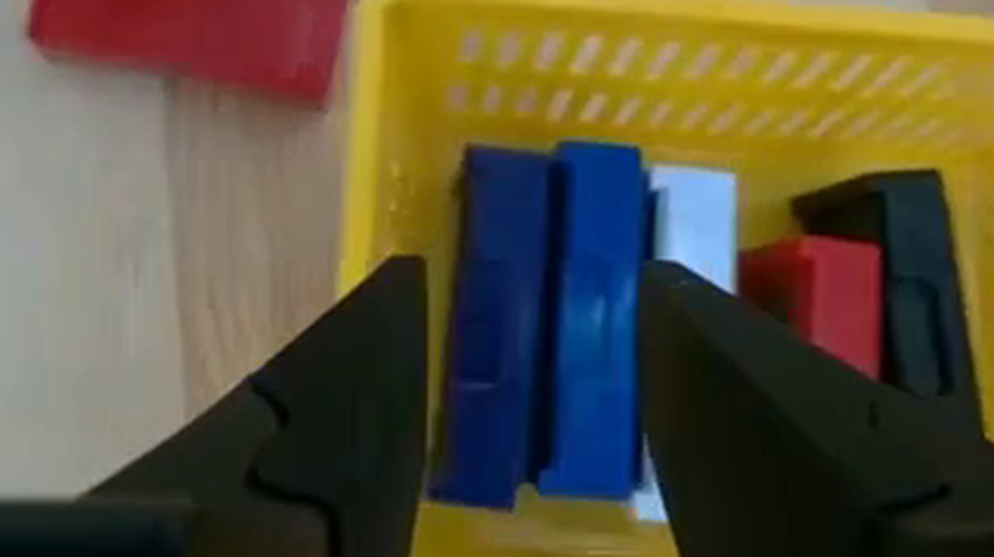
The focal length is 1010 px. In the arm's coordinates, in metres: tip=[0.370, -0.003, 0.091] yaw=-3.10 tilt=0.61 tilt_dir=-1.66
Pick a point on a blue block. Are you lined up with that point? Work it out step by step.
Blue block: at (506, 174)
Spot straight below the gripper: (471, 334)
Error right in the picture ≈ 0.006 m
Error up in the picture ≈ 0.029 m
Picture right, in the arm's axes = (cos(yaw), sin(yaw)) = (cos(-3.10), sin(-3.10)) = (-0.999, -0.042)
Picture up, in the arm's axes = (-sin(yaw), cos(yaw)) = (0.042, -0.999)
Move = error right × picture right + error up × picture up = 0.006 × (-0.999, -0.042) + 0.029 × (0.042, -0.999) = (-0.005, -0.029) m
Goal = tip + move = (0.370, -0.003) + (-0.005, -0.029) = (0.365, -0.032) m
Distance to move = √((-0.005)² + (-0.029)²) = 0.029 m
Lined up (within 0.02 m)? 0.029 ≥ 0.02, so no
